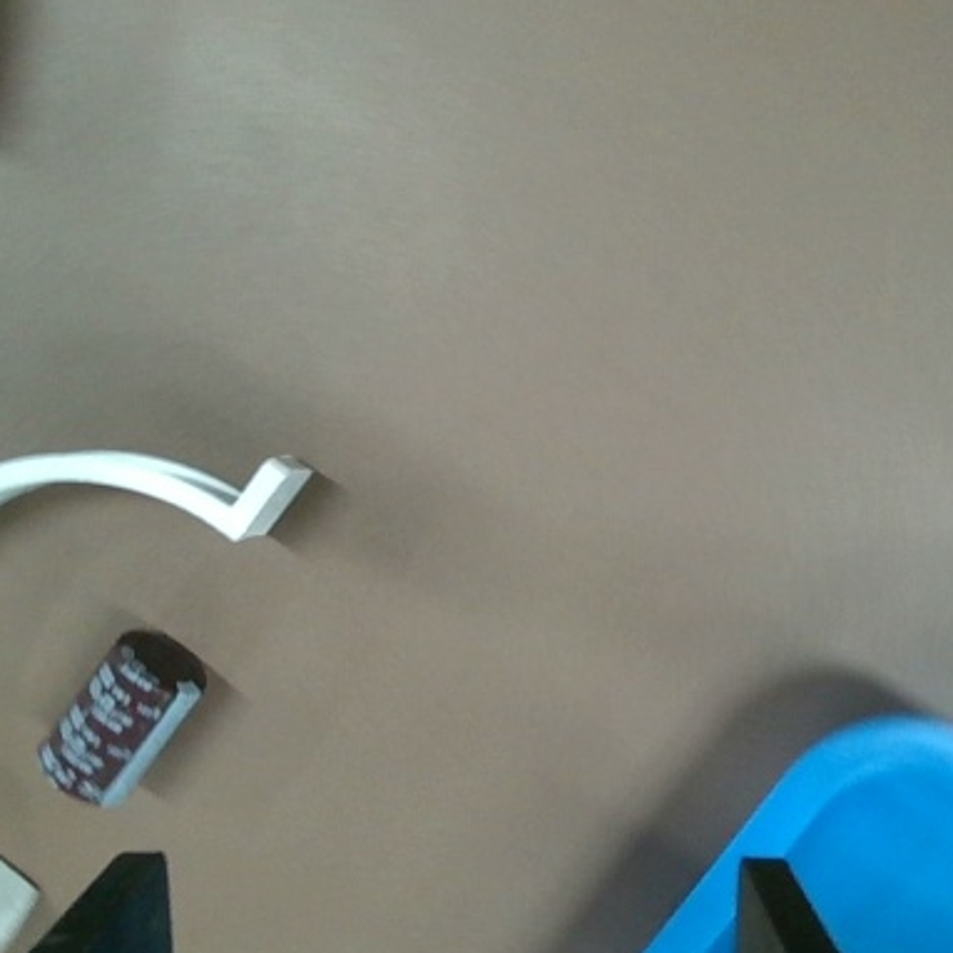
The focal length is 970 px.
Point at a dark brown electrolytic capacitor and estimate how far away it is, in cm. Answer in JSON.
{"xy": [123, 720], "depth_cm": 27.7}
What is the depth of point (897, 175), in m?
0.262
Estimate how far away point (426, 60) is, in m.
0.268
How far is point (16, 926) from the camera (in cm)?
31.6
